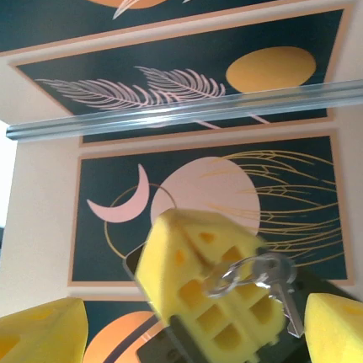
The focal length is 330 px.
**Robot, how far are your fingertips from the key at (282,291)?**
Approximately 0.051 m.

